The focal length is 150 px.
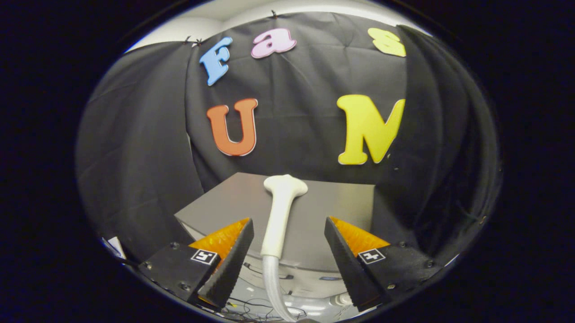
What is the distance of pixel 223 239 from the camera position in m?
0.099
